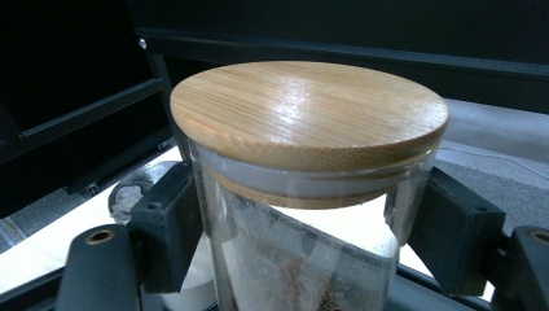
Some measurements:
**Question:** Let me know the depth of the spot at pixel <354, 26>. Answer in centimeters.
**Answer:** around 14.5 centimeters

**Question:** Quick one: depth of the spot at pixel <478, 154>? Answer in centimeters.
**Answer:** around 139.3 centimeters

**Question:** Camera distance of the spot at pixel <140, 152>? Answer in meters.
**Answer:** around 1.396 meters

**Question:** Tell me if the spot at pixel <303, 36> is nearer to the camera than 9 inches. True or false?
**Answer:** true

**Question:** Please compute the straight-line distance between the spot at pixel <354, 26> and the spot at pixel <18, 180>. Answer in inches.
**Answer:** around 53.3 inches

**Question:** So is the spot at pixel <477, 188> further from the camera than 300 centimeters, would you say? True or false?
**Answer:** false

